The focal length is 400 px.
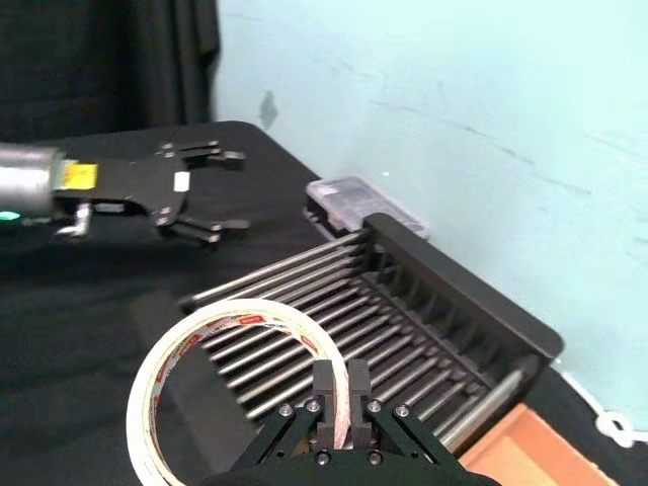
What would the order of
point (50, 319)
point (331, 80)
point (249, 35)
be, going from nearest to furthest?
point (50, 319) < point (331, 80) < point (249, 35)

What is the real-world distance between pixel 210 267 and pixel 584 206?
0.383 meters

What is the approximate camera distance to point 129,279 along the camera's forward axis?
1.419 feet

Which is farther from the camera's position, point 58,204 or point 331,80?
point 331,80

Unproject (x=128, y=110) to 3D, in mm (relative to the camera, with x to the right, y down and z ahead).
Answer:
(-497, -346, 991)

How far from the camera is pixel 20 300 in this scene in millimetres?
394

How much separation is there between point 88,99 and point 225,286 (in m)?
0.852

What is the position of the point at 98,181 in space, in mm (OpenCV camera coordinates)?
(-184, -54, 320)

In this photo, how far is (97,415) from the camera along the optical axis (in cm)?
31.1

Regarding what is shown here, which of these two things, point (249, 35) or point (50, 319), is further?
point (249, 35)

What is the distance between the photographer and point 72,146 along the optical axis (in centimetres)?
66.5

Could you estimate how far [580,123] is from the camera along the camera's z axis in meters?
0.325

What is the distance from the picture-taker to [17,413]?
1.002 feet

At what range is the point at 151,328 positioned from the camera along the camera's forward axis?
278mm

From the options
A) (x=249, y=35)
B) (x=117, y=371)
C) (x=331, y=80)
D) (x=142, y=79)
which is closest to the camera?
(x=117, y=371)

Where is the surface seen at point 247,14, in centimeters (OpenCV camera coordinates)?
(-15.2, -45.1, 76.1)

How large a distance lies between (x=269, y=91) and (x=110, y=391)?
610mm

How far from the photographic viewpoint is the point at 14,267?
0.427 metres

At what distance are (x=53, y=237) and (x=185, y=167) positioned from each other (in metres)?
0.241

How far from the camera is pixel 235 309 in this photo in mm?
188

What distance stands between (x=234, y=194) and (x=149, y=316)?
33.9cm

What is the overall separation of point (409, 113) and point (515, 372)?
1.049ft
